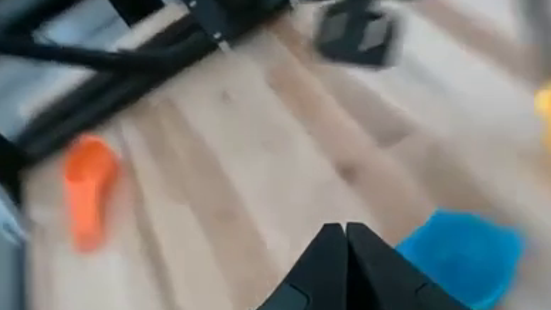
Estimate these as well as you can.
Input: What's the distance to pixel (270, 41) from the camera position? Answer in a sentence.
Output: The range from the camera to pixel (270, 41) is 57.6 cm.
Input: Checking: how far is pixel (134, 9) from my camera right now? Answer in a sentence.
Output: The camera sees pixel (134, 9) at a depth of 95.6 cm.
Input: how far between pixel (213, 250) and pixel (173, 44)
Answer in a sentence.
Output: The vector from pixel (213, 250) to pixel (173, 44) has a length of 35.1 cm.
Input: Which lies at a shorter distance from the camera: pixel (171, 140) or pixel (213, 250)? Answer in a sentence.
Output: Of pixel (171, 140) and pixel (213, 250), the one in front from the camera's view is pixel (213, 250).
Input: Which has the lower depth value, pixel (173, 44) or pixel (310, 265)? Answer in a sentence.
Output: Checking pixel (173, 44) against pixel (310, 265), the one with less depth is pixel (310, 265).
